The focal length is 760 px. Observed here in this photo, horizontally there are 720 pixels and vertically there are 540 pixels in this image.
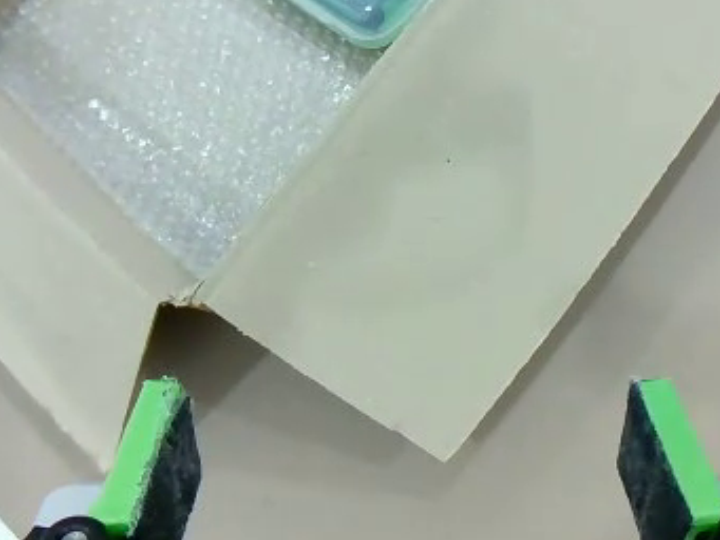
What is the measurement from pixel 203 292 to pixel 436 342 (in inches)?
3.76

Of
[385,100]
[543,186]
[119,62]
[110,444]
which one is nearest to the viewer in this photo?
[385,100]

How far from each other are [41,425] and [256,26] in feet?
0.81

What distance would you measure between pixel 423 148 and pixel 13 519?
0.31 meters

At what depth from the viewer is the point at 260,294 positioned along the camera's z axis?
287mm

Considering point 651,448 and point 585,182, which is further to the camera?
point 585,182

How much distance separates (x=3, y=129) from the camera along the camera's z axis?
321mm

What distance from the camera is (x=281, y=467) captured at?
0.37 m

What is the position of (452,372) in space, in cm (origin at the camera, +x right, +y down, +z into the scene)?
(3.8, 4.3, 31.5)

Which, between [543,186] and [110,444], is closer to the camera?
[543,186]

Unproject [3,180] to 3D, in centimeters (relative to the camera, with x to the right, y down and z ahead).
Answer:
(-15.3, -3.5, 30.2)

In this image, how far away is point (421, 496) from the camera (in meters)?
0.35

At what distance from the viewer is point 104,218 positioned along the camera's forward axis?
0.33m

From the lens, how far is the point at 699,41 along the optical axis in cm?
30.9

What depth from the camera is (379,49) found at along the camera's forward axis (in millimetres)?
374

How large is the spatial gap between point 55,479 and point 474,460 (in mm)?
227

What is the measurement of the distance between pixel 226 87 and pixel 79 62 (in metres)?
0.10

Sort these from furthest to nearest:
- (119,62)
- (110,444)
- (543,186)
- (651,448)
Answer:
(119,62) > (110,444) > (543,186) > (651,448)

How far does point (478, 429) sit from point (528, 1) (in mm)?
196

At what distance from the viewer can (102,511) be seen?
0.337 ft

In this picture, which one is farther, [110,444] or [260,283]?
[110,444]

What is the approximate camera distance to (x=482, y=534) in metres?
0.35

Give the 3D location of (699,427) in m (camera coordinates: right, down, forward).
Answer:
(0.159, 0.078, 0.334)
